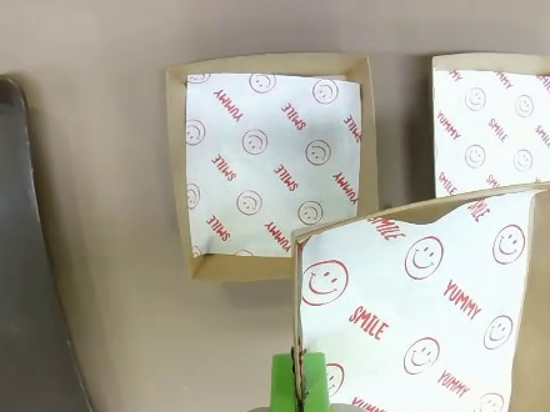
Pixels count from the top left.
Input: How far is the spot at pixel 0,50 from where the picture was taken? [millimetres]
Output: 292 millimetres, roughly.
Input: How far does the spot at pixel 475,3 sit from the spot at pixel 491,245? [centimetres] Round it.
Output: Around 23 centimetres.
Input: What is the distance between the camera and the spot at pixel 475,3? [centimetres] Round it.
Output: It's 30 centimetres away.
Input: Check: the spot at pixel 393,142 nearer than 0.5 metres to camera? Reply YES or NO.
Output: YES
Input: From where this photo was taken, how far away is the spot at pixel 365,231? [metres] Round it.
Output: Roughly 0.14 metres.
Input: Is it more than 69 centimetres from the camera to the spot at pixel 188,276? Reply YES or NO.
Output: NO
